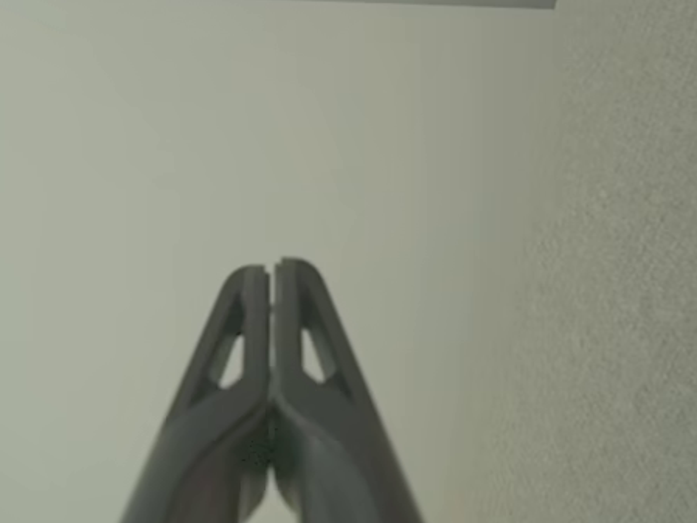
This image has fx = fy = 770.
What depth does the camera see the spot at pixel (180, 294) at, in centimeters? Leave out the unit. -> 92.6
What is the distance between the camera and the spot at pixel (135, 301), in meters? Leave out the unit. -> 0.929
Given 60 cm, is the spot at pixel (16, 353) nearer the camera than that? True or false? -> False
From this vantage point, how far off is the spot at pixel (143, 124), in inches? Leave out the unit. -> 31.4
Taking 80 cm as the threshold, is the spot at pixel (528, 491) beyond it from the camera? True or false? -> False
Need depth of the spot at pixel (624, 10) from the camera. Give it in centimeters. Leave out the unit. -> 32.8
